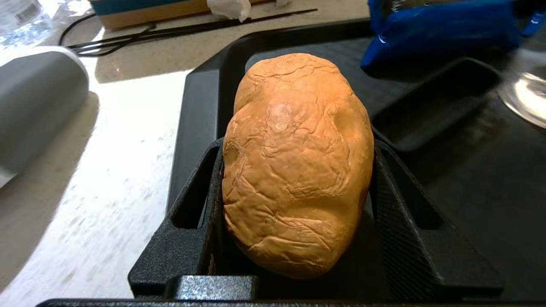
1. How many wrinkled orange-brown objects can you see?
Just one.
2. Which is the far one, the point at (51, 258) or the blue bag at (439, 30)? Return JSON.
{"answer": "blue bag at (439, 30)"}
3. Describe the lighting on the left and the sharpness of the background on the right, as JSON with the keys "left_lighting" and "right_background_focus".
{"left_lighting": "bright", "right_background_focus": "blurry"}
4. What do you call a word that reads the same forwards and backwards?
A word that reads the same in both directions is called a palindrome.
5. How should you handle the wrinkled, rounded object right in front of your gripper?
Grip it gently and evenly from both sides, since its wrinkled surface could be soft and easily dented.
